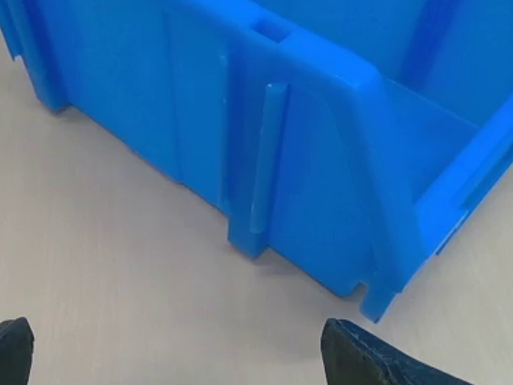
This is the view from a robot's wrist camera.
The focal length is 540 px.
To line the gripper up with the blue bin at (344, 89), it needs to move 1.7 in right.
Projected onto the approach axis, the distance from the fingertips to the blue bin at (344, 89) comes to 1.4 in.
